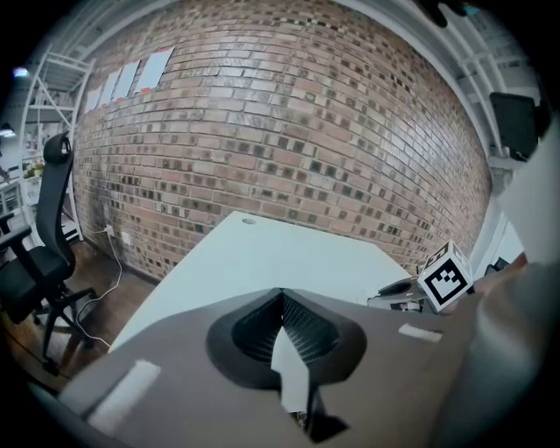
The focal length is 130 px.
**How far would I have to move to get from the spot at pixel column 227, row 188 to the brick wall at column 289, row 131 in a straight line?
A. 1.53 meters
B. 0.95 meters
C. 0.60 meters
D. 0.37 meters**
D

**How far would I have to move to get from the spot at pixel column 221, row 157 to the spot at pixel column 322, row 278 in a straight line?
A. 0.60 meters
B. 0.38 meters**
A

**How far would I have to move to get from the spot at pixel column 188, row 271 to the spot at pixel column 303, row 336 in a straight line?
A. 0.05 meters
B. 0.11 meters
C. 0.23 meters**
C

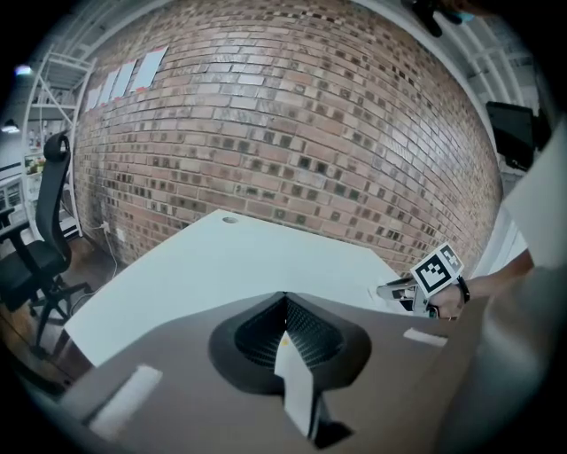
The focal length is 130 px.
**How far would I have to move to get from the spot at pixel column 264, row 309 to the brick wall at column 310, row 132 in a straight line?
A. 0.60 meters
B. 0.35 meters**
A

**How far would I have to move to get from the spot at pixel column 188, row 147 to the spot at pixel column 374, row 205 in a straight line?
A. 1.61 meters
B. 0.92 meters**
B

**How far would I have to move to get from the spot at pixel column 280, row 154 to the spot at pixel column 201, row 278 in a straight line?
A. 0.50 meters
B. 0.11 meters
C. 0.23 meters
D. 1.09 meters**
A

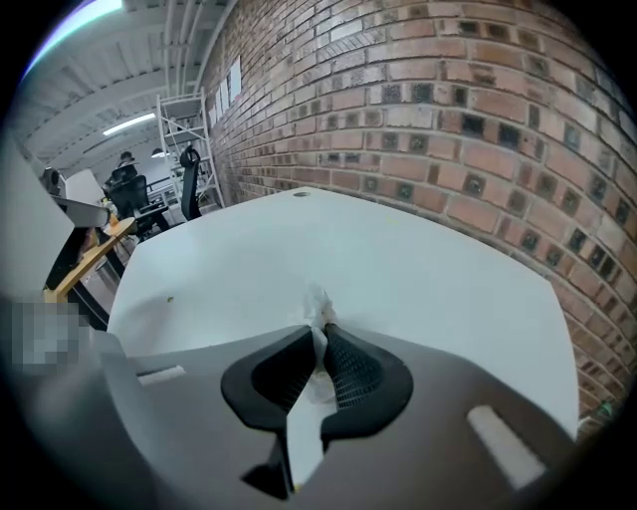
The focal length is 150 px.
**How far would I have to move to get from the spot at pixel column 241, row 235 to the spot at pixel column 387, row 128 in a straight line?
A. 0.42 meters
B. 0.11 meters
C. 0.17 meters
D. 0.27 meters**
A

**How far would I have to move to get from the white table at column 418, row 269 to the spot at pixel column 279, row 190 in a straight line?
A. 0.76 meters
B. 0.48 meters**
A

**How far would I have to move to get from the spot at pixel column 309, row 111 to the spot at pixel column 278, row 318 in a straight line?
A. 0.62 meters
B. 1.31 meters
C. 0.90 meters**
A

